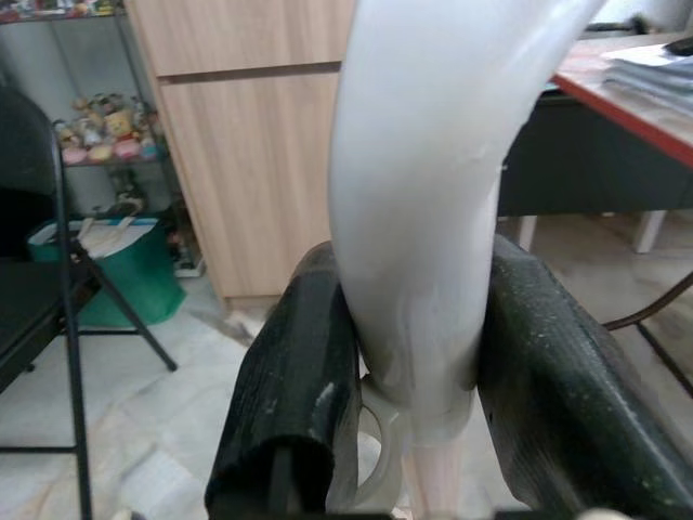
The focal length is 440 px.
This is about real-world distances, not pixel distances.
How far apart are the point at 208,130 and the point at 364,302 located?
1054mm

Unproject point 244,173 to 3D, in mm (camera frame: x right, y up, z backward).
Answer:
(-246, 209, -1082)

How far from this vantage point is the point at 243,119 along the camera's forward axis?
100.5 cm

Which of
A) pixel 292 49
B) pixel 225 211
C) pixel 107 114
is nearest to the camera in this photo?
pixel 292 49

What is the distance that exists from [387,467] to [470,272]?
0.037m

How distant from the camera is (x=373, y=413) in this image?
0.077 m

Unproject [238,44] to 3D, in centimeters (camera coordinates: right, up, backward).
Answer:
(-22.0, 45.0, -91.5)

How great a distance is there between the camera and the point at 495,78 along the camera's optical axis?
61 mm

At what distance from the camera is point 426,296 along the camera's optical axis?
0.061 metres

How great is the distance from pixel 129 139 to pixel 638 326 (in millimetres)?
1509

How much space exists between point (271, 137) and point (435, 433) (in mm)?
1015

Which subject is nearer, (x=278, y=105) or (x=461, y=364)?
(x=461, y=364)

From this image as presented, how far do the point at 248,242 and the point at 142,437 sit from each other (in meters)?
0.539

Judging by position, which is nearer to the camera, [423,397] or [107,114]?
[423,397]

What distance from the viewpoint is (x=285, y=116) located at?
39.26 inches

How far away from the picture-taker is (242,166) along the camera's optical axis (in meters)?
1.071

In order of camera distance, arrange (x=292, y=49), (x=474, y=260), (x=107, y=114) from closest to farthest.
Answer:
(x=474, y=260), (x=292, y=49), (x=107, y=114)

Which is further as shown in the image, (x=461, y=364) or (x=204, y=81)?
(x=204, y=81)

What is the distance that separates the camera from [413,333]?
66mm

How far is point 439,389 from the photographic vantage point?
0.073 m

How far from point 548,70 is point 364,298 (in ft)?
0.142

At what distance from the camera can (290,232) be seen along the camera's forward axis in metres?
1.174

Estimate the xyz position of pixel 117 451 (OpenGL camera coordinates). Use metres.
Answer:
(-0.520, -0.443, -1.007)
